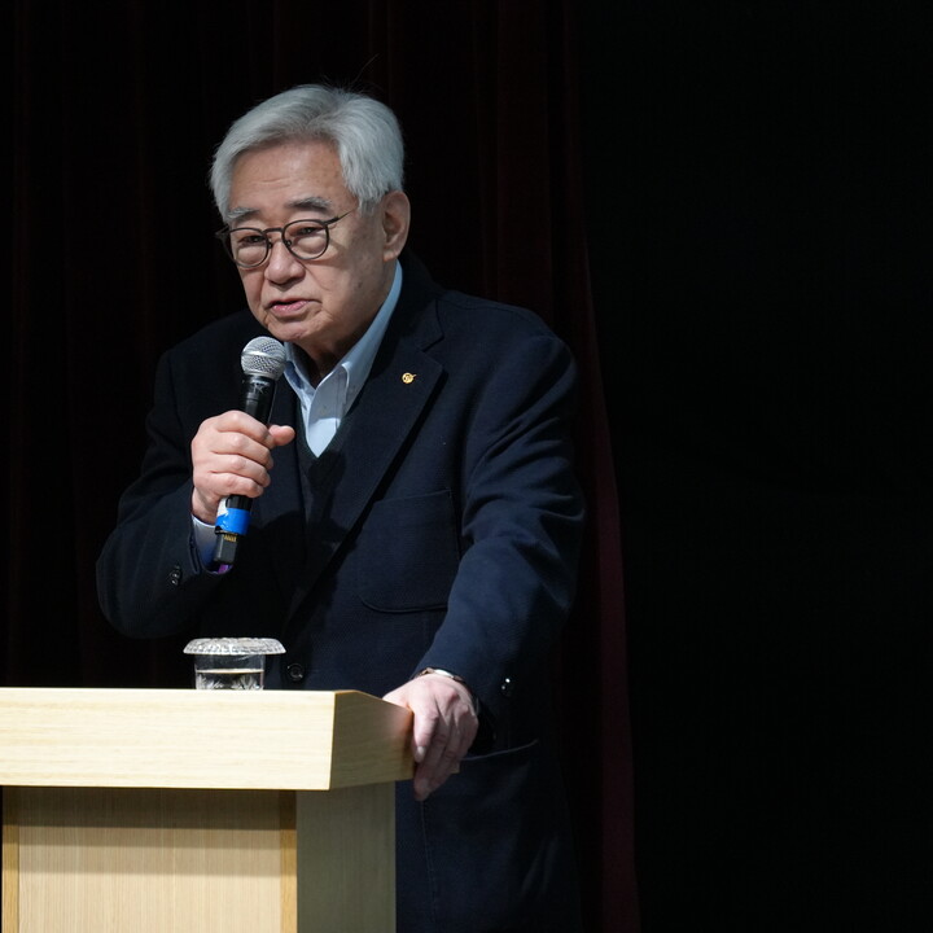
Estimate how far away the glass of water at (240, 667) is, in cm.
1010.1
